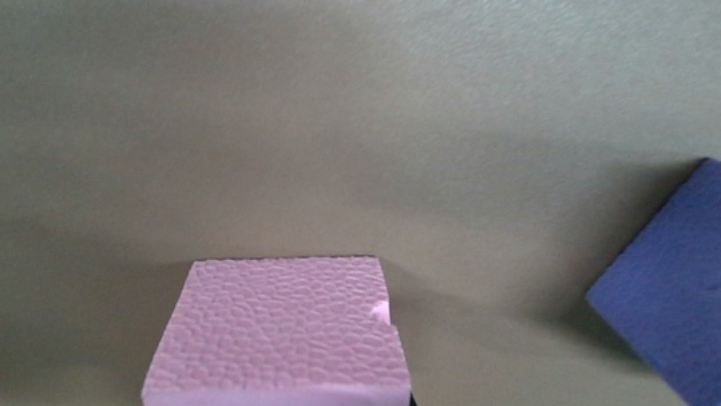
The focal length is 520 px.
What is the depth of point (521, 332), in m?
0.176
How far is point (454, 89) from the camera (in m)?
0.147
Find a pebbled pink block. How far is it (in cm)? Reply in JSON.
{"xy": [276, 393], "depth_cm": 11.4}
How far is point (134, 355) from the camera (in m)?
0.175
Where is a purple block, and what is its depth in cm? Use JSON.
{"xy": [672, 295], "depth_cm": 14.0}
